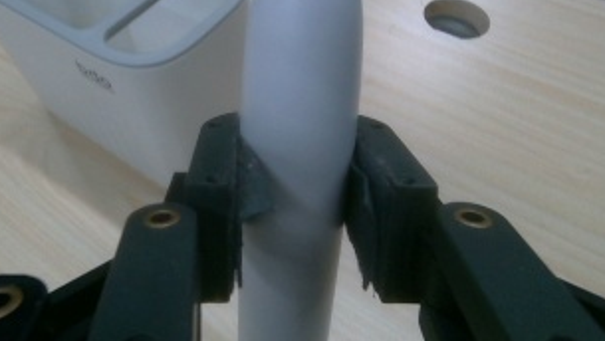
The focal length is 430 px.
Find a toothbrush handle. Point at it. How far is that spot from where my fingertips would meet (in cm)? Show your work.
Where the fingertips would meet: at (285, 143), depth ≈ 11.2 cm
Toothbrush handle: at (300, 127), depth ≈ 8.4 cm
Ahead = object depth − fingertip depth = 8.4 − 11.2 = -2.8 cm
Right of the fingertips ≈ 0.1 cm
Down from the fingertips ≈ -0.5 cm
Distance = √(ahead² + right² + down²) = √((-2.8)² + 0.1² + (-0.5)²) = 2.8 cm
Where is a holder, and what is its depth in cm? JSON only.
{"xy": [100, 30], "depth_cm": 16.9}
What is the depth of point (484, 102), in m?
0.285
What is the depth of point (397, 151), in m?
0.085
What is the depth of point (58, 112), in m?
0.270
